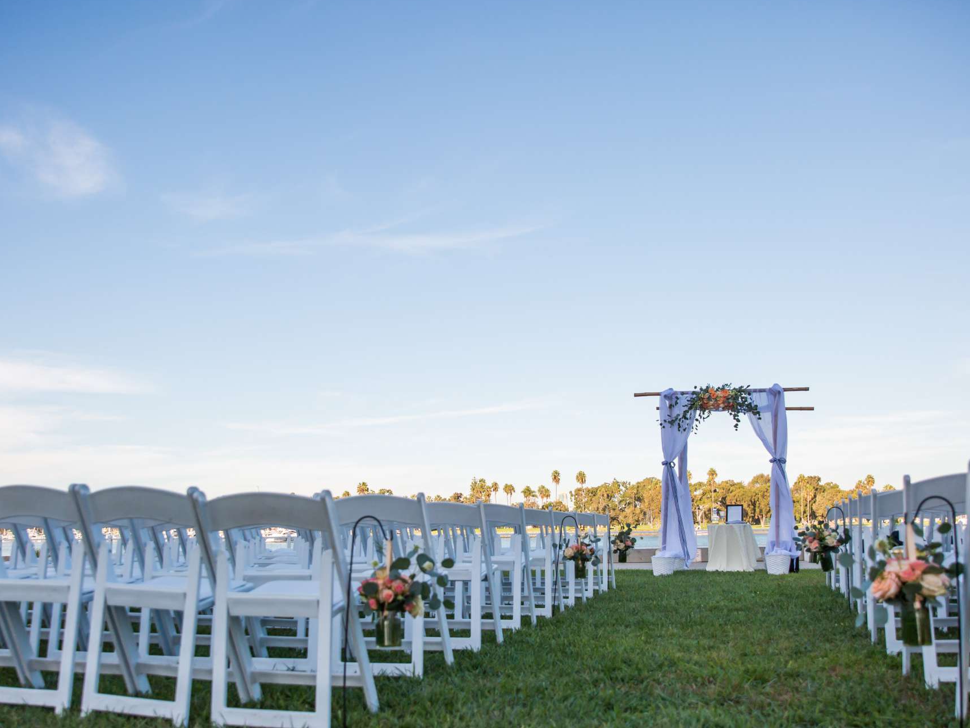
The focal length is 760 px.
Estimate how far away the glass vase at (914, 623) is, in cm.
268.6
